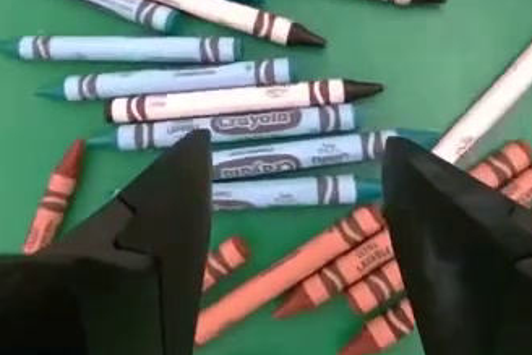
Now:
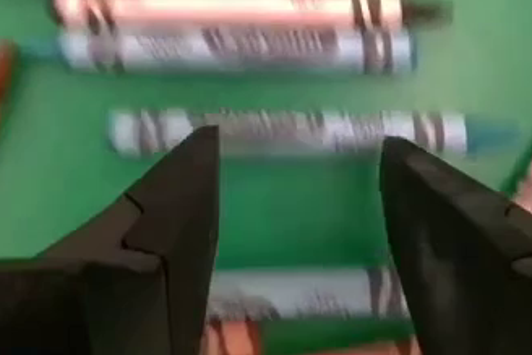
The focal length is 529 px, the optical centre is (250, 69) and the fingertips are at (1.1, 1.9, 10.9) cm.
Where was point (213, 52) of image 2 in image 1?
[215, 131]
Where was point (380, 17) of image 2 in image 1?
[329, 97]
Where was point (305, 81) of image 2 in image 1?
[284, 144]
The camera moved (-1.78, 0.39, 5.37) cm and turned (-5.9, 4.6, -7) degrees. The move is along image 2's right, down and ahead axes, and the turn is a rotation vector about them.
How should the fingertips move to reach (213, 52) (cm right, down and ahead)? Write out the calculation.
Match in image 1: (215, 131)
Lens distortion: small
With the camera's turn undone = (215, 131) rotated by (5.9, -4.6, 7) degrees = (168, 69)
Parallax in x = 168 − 213 = -45 px
Pixels from centre = 168 − 250 = -82 px
Depth = (focal length × move right − pixels from centre × move ahead) / parallax = (529 × (-1.78) − (-82) × 5.37) / (-45) = (-941.62 − (-440.34)) / (-45) = -501.28 / (-45) = 11.1 cm
Right of the camera = (x − centre x) × depth / focal length = (213 − 250) × 11.1 / 529 = -0.8 cm
Down from the camera = (y − centre y) × depth / focal length = (52 − 69) × 11.1 / 529 = -0.4 cm
From the fingertips = (right, down, depth) − fingertips = (-0.8, -0.4, 11.1) − (1.1, 1.9, 10.9) = (-1.9, -2.3, 0.2) cm
Between the fingers? no
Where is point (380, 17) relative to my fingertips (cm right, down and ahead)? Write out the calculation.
Match in image 1: (329, 97)
Lens distortion: small
With the camera's turn undone = (329, 97) rotated by (5.9, -4.6, 7) degrees = (285, 49)
Parallax in x = 285 − 380 = -95 px
Pixels from centre = 285 − 250 = 35 px
Depth = (focal length × move right − pixels from centre × move ahead) / parallax = (529 × (-1.78) − 35 × 5.37) / (-95) = (-941.62 − 187.95) / (-95) = -1129.57 / (-95) = 11.9 cm
Right of the camera = (x − centre x) × depth / focal length = (380 − 250) × 11.9 / 529 = 2.9 cm
Down from the camera = (y − centre y) × depth / focal length = (17 − 69) × 11.9 / 529 = -1.2 cm
From the fingertips = (right, down, depth) − fingertips = (2.9, -1.2, 11.9) − (1.1, 1.9, 10.9) = (1.8, -3.1, 1.0) cm
Between the fingers? no
